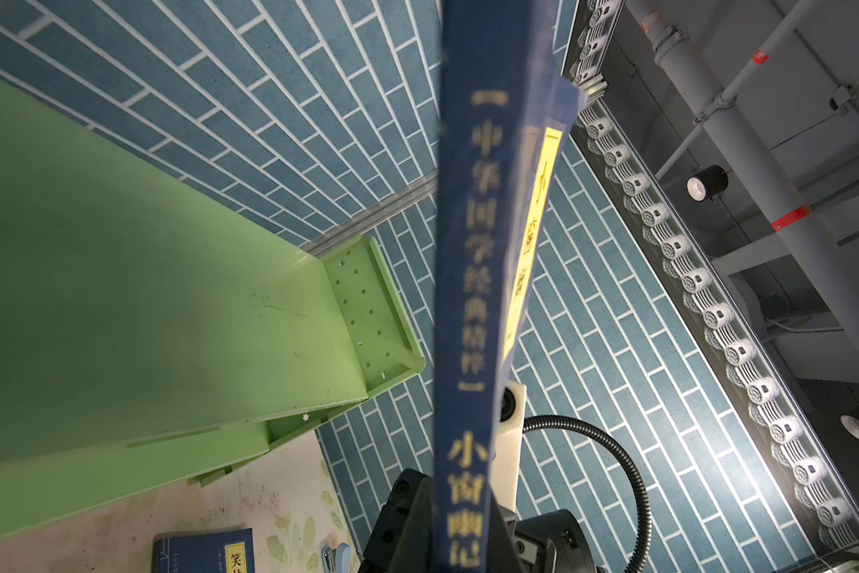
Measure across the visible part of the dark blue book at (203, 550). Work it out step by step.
True size ≈ 12.9 cm
Opposite edges: (152, 550), (252, 550)
Apparent size = 252 - 152 = 100 px
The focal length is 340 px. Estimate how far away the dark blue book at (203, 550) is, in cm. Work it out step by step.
Distance from the camera = focal length · true size / apparent size = 340 · 12.9 / 100 = 43.9 cm
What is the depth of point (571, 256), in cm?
79.4
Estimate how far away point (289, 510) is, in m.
0.614
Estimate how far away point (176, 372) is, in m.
0.208
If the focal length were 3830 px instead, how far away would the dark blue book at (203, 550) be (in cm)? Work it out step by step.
Distance from the camera = focal length · true size / apparent size = 3830 · 12.9 / 100 = 494.1 cm
